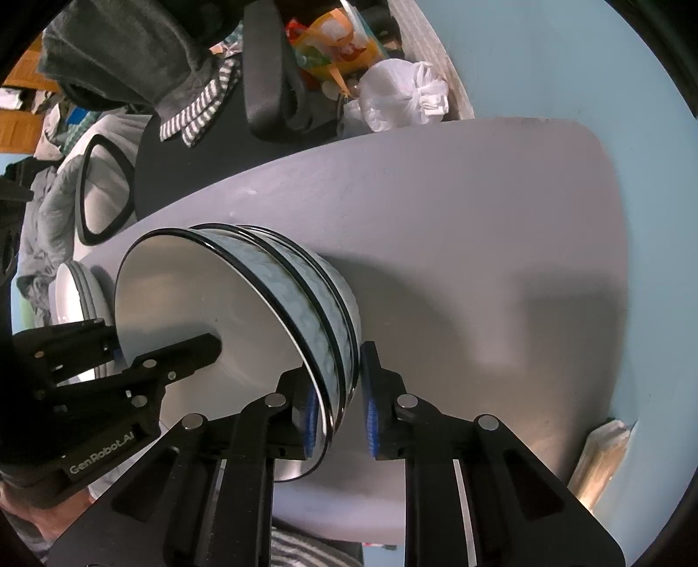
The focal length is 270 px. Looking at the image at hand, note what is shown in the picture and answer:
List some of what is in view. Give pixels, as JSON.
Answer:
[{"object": "snack bag", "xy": [336, 44]}]

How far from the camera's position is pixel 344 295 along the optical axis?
0.12 m

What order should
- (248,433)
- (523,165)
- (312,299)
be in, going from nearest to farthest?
(248,433)
(312,299)
(523,165)

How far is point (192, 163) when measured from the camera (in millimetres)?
431

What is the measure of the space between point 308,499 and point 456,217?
10.45 inches

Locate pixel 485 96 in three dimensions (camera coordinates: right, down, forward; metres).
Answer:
(0.209, -0.264, 0.271)

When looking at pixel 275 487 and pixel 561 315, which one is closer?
pixel 561 315

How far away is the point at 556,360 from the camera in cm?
12.3

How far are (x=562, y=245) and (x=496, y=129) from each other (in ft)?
0.26

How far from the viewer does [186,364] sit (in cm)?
10.9

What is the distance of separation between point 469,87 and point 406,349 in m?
0.42

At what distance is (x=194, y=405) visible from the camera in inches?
4.61

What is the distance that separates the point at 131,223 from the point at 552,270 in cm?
78.0

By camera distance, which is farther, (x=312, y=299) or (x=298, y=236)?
(x=298, y=236)

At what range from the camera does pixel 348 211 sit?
15.0 cm

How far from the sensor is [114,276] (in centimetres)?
22.7

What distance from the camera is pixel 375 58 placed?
45.8 cm

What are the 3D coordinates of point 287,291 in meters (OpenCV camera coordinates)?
(-0.015, 0.002, 0.078)
